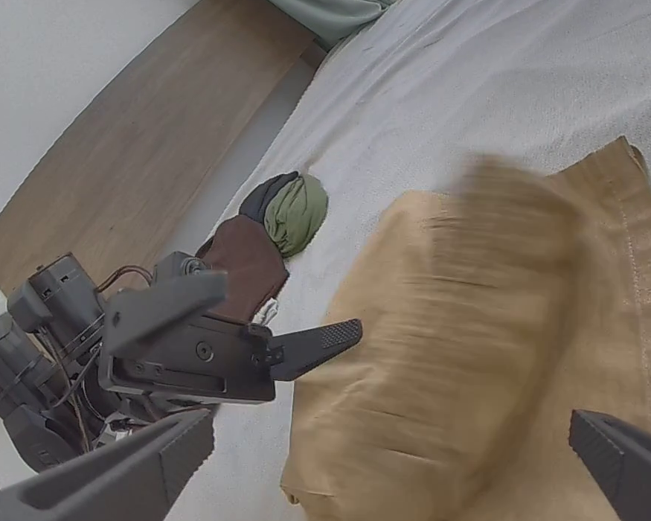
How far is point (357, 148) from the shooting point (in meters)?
0.555

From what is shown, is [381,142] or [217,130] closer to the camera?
[381,142]

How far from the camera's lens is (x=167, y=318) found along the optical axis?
155 millimetres

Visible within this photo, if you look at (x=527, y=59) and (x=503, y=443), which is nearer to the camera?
(x=503, y=443)

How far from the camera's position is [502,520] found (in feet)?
0.487

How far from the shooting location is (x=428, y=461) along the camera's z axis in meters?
0.162

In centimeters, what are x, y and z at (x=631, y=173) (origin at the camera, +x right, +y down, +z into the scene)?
(16.3, -4.5, 16.4)

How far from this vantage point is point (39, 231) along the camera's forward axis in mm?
847

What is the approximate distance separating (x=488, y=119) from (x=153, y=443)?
353mm

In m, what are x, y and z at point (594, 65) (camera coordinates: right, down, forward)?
(0.214, -0.156, 0.239)

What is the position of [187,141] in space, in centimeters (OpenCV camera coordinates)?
(-40.2, -33.3, 106.2)

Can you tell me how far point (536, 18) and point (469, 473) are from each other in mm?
454

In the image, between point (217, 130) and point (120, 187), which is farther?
point (217, 130)

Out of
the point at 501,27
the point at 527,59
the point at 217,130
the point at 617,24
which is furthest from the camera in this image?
the point at 217,130

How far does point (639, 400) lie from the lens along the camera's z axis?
12.5 cm

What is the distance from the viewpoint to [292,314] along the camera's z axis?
0.446 m

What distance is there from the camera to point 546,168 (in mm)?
236

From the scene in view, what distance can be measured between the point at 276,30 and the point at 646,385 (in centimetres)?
146.3

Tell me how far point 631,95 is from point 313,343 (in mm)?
268

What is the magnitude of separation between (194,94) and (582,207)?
115.3cm

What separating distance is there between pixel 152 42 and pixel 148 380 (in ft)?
3.904

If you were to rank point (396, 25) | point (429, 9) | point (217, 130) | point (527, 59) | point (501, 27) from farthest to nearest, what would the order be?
1. point (217, 130)
2. point (396, 25)
3. point (429, 9)
4. point (501, 27)
5. point (527, 59)

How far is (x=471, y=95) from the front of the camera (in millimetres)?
372
